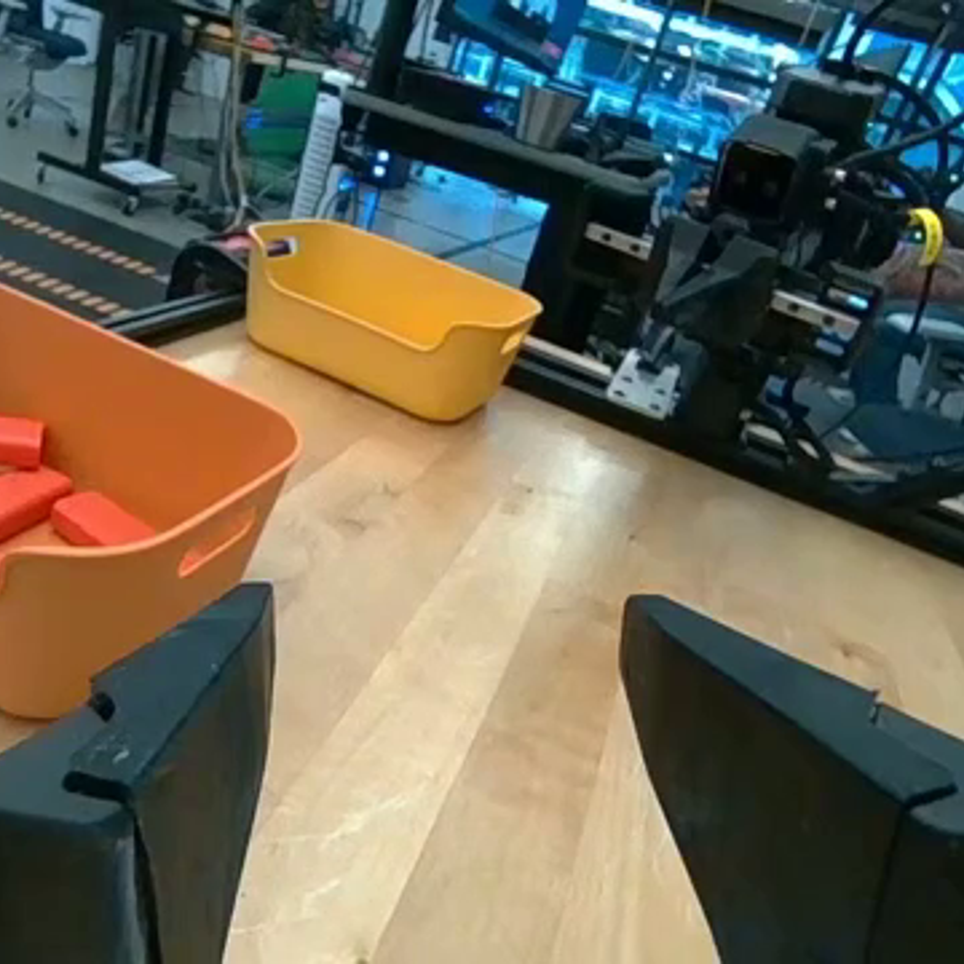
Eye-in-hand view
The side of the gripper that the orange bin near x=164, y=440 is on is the left.
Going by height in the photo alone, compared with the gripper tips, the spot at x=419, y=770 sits lower.
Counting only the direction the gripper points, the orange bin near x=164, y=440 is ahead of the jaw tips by 26.1cm.
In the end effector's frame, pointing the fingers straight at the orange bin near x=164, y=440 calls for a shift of 10.2cm to the left and 5.2cm down.
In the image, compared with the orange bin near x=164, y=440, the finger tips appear lower.
